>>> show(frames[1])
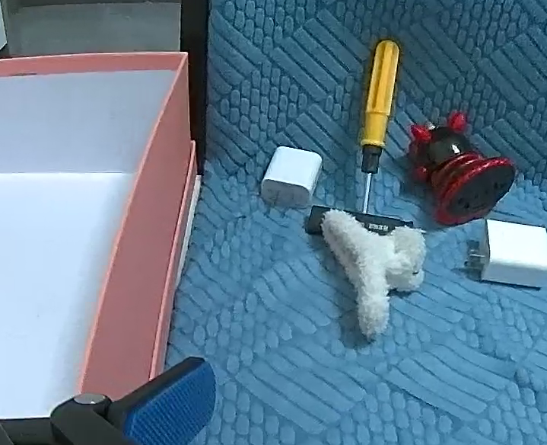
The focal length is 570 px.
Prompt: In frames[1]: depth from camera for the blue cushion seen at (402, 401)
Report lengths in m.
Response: 0.345m.

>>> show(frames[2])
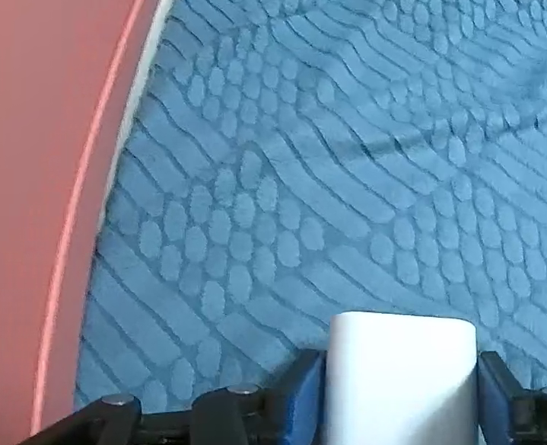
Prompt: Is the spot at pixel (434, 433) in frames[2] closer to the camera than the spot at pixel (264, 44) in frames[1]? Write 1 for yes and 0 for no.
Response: 1

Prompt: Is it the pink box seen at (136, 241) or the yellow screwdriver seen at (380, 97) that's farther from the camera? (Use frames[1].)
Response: The yellow screwdriver.

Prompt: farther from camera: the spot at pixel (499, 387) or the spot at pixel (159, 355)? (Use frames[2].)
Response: The spot at pixel (159, 355).

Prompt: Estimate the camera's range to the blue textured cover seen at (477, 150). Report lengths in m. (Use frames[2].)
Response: 0.237m.

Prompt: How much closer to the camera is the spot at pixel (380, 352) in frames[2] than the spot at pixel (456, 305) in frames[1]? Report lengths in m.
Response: 0.269m.

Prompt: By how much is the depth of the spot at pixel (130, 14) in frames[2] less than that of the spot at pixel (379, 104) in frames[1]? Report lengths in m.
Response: 0.237m.

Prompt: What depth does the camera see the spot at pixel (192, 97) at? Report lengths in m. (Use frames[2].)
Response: 0.245m.

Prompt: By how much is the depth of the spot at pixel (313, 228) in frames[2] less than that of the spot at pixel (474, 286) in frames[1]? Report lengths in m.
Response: 0.211m.

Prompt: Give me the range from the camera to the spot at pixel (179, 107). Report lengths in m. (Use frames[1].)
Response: 0.428m.

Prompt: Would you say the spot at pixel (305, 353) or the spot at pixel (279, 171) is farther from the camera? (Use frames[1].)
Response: The spot at pixel (279, 171).

